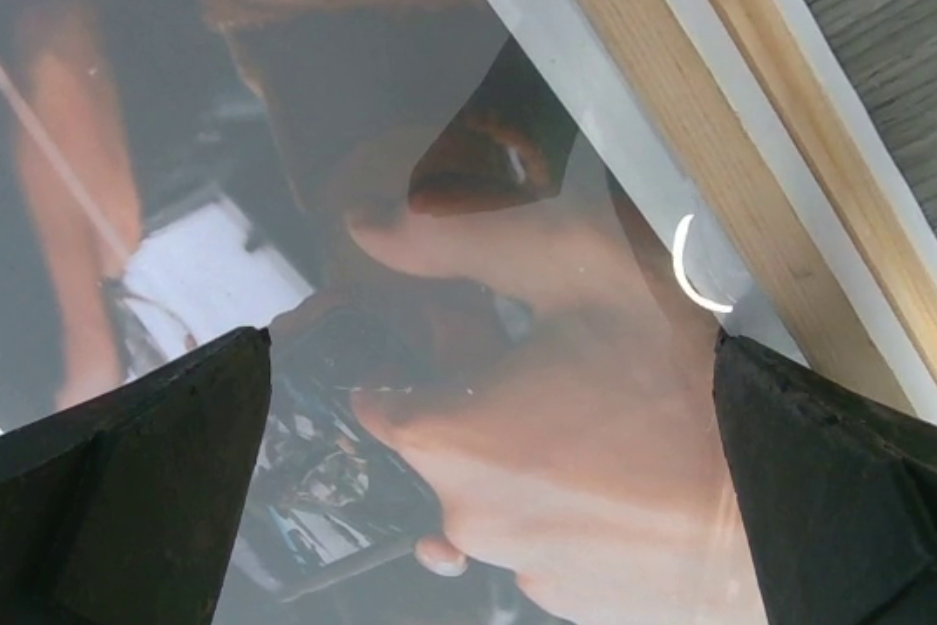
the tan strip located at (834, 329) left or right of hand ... right
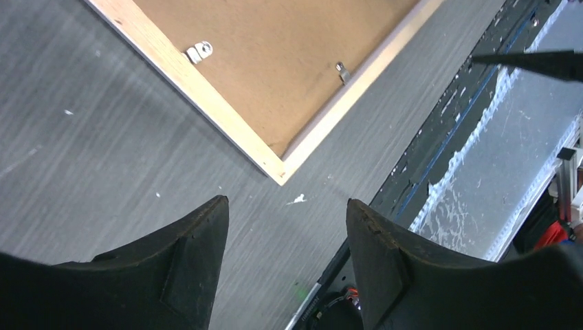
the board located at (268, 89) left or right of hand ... left
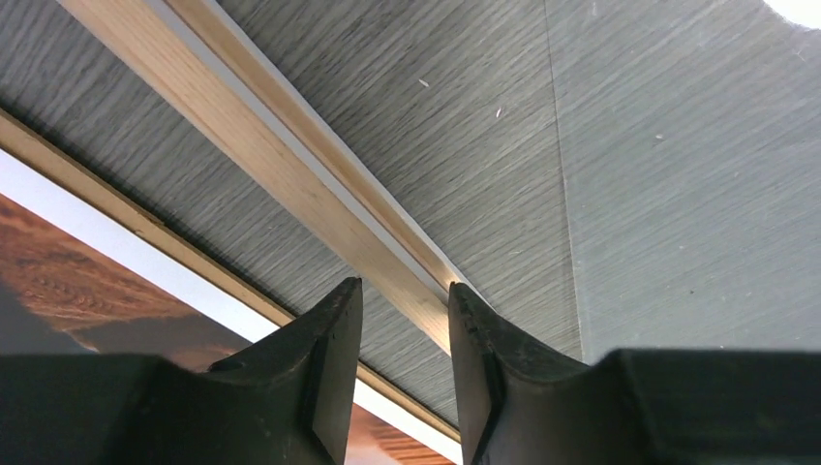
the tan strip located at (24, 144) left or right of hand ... left
